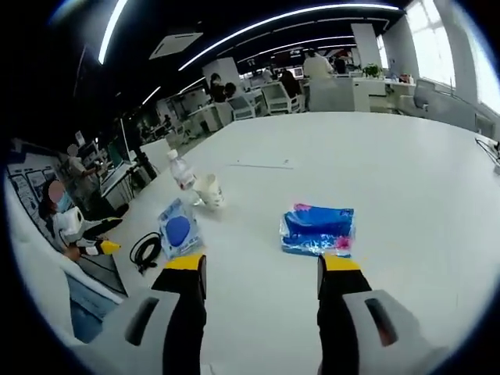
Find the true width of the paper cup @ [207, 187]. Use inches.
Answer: 2.2 in.
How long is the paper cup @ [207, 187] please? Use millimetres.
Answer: 90 mm.
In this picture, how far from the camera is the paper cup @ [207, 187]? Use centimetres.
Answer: 39.5 cm.
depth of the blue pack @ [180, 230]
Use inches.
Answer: 15.1 in.
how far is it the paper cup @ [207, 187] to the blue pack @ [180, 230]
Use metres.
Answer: 0.139 m.
